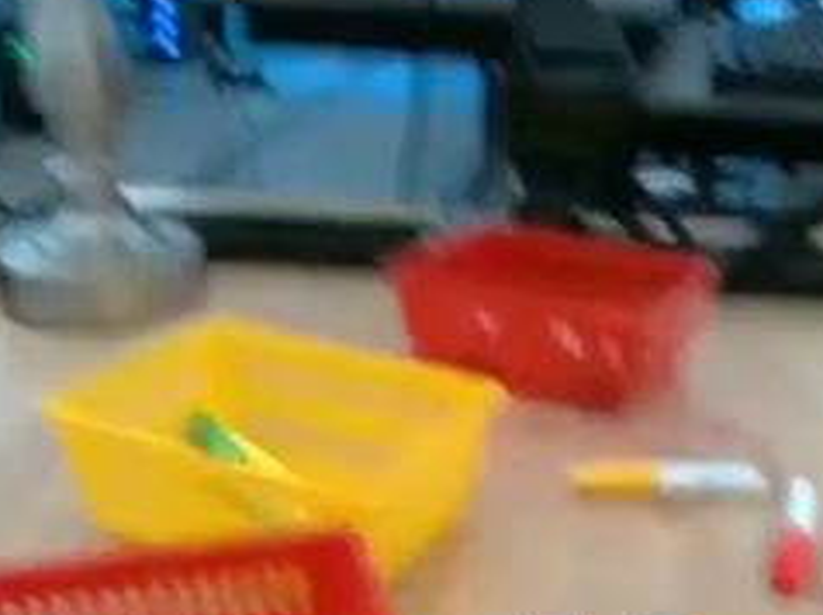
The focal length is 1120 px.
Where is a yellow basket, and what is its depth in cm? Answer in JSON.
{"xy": [364, 419], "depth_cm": 49.2}
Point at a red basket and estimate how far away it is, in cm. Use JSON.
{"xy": [558, 309], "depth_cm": 57.4}
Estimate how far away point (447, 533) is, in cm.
46.9
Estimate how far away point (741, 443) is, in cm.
55.3
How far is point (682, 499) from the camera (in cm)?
50.0
